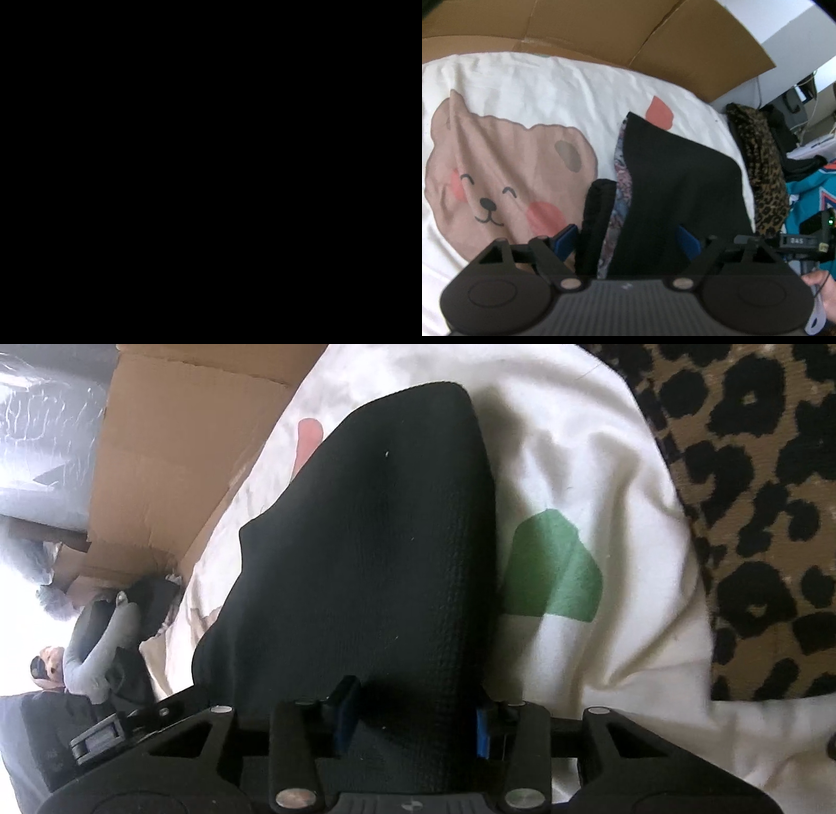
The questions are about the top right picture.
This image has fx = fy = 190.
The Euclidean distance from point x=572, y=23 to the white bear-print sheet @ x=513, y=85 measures six inches.
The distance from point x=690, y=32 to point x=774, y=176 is thirteen inches.
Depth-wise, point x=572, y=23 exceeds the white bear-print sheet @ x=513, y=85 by two inches.
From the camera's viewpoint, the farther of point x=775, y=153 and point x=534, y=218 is point x=775, y=153.
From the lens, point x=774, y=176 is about thirteen inches away.
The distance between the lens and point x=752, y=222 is twelve inches.
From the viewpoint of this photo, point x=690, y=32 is nine inches away.
